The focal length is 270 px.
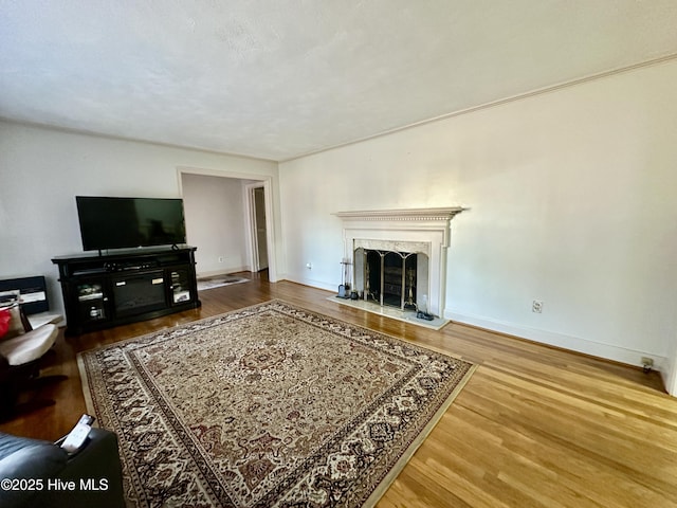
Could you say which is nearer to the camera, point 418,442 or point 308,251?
point 418,442

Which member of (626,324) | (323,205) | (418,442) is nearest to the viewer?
(418,442)

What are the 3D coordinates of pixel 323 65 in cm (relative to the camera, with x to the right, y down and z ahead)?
(-11, -138, 200)

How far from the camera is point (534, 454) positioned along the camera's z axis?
59.6 inches

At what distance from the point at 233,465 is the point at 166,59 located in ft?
8.42

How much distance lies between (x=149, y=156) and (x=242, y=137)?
144 centimetres

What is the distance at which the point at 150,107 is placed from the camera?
104 inches

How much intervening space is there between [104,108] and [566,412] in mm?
4570

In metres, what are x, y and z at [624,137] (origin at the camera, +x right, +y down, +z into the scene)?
(2.29, -0.94, 2.20)

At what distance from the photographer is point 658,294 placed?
7.13ft

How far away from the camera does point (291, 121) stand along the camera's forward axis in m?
3.15

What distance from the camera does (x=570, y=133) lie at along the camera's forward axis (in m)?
2.42

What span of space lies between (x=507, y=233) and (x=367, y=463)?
8.13ft

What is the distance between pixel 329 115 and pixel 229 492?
10.5ft

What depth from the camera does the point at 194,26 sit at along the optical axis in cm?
156

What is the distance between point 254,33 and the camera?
1.64 meters

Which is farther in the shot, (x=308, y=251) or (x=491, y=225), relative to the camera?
(x=308, y=251)

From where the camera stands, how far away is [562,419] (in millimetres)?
1764

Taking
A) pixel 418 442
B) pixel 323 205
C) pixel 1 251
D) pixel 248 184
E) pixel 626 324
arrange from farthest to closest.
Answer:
1. pixel 248 184
2. pixel 323 205
3. pixel 1 251
4. pixel 626 324
5. pixel 418 442

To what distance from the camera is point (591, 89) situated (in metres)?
2.29

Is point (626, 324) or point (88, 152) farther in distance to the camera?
point (88, 152)

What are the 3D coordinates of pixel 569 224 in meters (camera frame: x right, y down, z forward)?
(2.09, -0.26, 2.49)

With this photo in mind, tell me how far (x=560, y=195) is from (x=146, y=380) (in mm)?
3932
